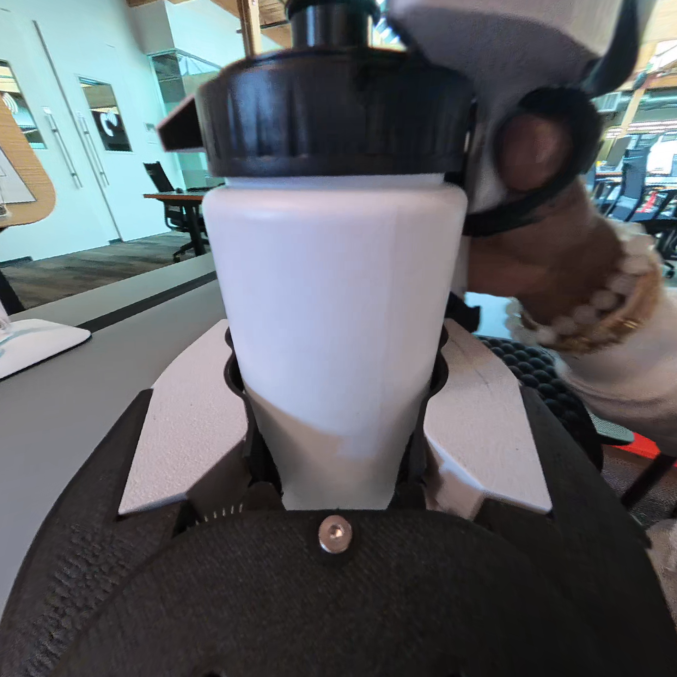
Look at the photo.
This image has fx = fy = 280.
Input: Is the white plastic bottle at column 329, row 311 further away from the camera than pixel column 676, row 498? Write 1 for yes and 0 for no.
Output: 0
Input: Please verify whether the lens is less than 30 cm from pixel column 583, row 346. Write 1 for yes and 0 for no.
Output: 1
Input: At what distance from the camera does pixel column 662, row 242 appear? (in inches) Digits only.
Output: 101.6
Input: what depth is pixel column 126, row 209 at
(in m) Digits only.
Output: 4.311
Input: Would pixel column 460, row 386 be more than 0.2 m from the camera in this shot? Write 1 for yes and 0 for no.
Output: 0
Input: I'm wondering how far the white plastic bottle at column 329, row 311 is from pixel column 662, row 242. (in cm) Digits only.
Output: 397.5
